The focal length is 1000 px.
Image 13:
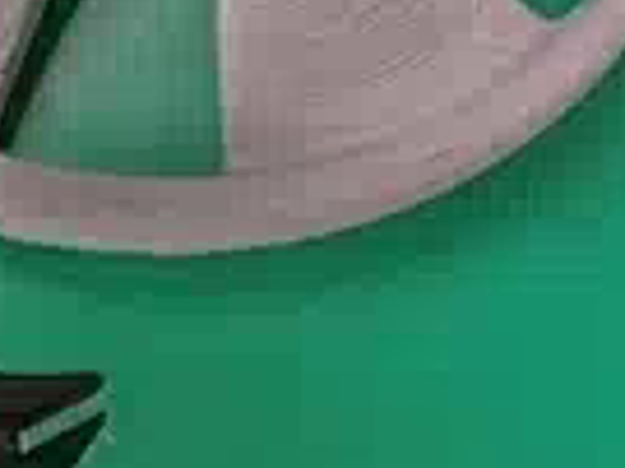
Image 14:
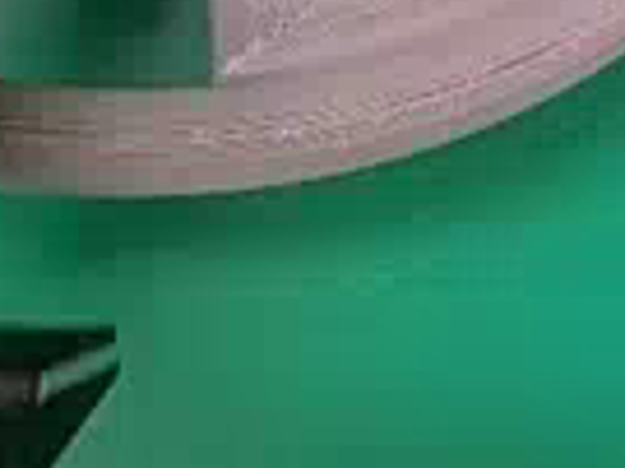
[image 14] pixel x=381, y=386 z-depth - 8.1 inches
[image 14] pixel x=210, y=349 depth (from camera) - 8.0 inches
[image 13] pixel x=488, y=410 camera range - 11.0 inches
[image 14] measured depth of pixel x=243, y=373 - 8.0 inches
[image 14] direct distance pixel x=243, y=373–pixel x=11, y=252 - 1.9 inches
